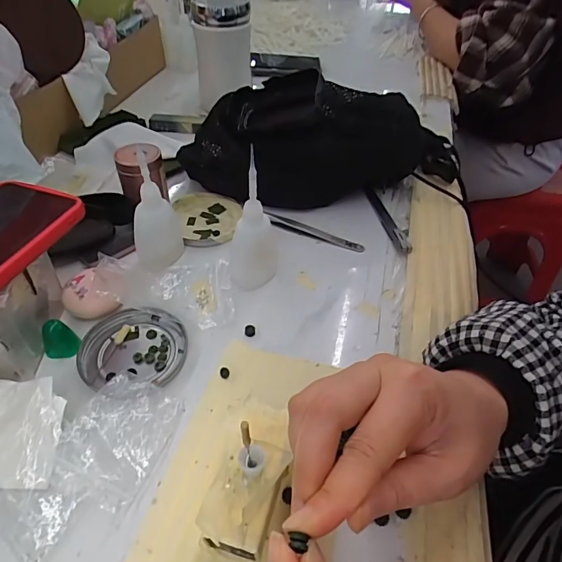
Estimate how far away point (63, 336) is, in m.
0.315
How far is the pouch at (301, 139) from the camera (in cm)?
45.1
